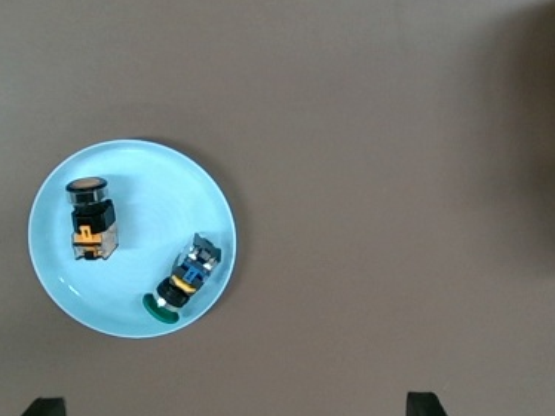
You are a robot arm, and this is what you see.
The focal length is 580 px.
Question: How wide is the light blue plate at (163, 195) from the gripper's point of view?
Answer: 185 millimetres

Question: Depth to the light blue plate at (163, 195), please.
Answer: 524 millimetres

